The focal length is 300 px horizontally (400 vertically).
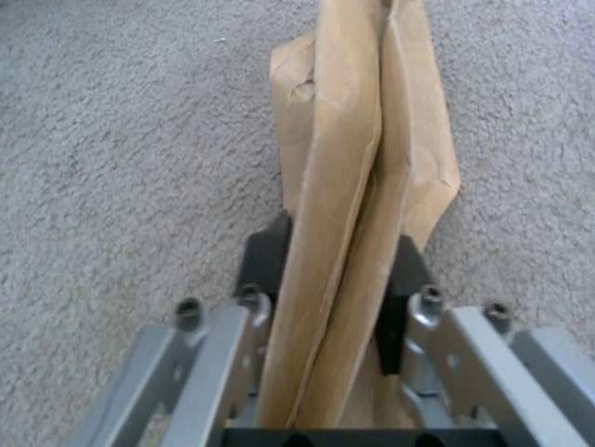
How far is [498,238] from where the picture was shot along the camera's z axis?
13.9 centimetres

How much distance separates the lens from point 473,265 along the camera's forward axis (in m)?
0.136

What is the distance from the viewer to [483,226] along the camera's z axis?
141 mm

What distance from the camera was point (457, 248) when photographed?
13.9 centimetres

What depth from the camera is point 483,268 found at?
5.34 inches

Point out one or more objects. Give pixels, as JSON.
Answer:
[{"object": "brown paper bag", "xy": [360, 156]}]
